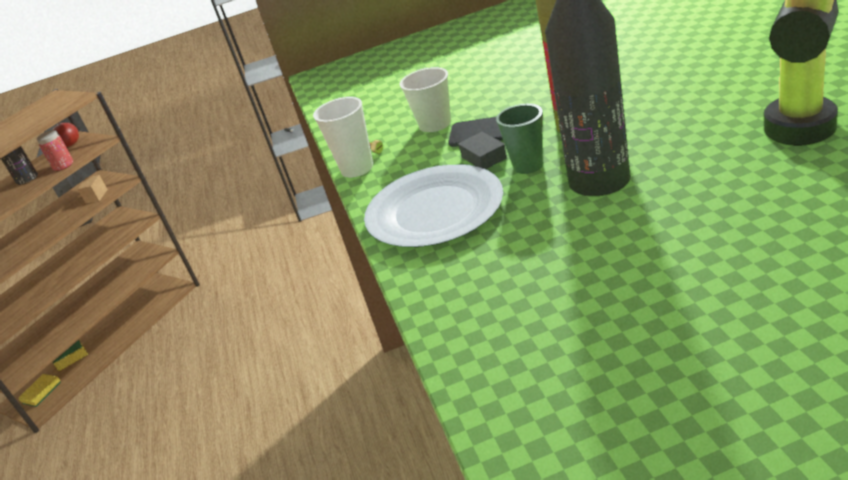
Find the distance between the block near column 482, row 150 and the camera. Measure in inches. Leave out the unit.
47.7
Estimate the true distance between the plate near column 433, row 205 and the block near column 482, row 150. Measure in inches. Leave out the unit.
5.0
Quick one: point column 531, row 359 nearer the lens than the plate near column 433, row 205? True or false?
true
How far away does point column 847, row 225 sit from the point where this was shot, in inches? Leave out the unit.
36.1
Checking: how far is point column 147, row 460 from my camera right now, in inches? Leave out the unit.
82.6
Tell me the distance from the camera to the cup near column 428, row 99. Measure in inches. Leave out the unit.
51.7
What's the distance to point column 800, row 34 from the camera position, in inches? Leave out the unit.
38.7
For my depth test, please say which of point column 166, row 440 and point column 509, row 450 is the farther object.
point column 166, row 440
